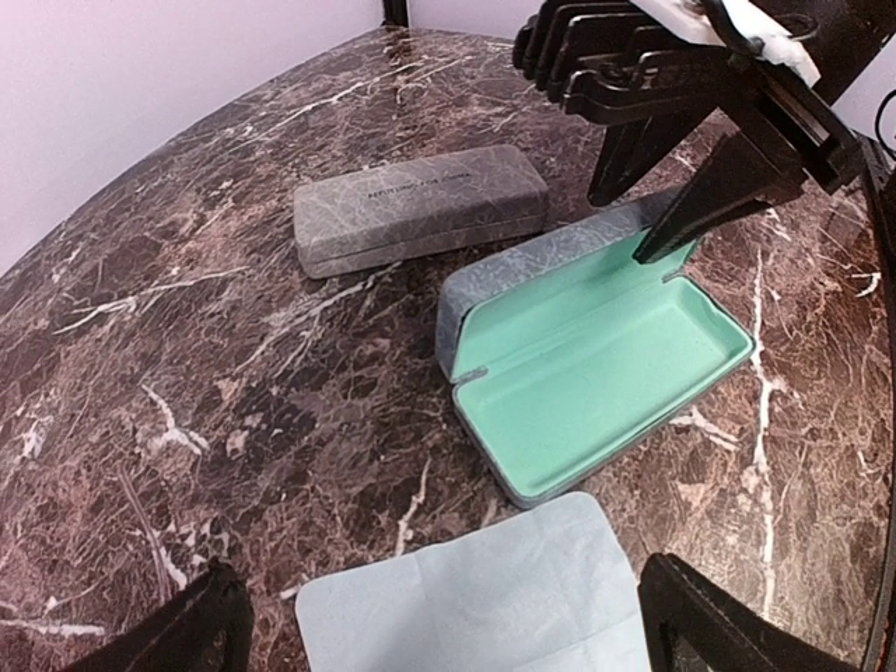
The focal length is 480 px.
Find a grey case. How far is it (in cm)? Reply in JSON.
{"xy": [381, 216], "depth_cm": 27.4}
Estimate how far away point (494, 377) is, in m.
0.230
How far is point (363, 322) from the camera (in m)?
0.270
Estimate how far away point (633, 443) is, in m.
0.205
